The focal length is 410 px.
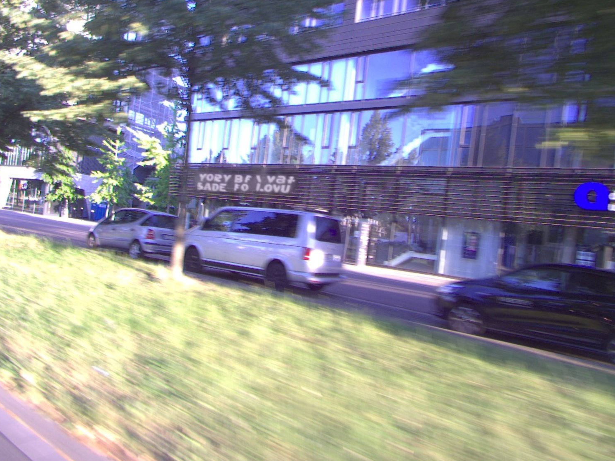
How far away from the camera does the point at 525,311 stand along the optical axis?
645cm

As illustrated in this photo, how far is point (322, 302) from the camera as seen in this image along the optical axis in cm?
849

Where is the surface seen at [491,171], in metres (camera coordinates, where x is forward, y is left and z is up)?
(17.57, -8.21, 2.54)

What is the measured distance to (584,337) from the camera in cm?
598

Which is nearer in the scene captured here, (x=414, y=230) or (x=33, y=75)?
(x=33, y=75)

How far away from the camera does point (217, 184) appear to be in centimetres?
2676

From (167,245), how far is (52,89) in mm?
6541

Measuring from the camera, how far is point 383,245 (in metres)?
23.8

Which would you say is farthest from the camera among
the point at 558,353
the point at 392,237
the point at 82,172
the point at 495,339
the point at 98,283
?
the point at 82,172

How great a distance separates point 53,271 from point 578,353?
33.5ft

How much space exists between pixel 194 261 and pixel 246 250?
6.25ft

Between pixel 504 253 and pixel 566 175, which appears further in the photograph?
pixel 504 253

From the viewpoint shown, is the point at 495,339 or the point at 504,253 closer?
the point at 495,339

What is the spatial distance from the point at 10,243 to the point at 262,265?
8.09 meters

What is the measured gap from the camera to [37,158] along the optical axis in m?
13.3

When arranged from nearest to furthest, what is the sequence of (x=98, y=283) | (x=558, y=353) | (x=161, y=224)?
1. (x=558, y=353)
2. (x=98, y=283)
3. (x=161, y=224)

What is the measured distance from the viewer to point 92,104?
815cm

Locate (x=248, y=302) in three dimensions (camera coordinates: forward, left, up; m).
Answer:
(7.71, 1.10, -1.29)

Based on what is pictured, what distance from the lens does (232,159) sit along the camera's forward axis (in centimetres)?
2769

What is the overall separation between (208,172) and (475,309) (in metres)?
22.9

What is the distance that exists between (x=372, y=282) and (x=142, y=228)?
778cm

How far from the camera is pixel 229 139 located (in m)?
27.6

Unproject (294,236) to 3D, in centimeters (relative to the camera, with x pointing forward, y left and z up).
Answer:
(945, 28, -15)
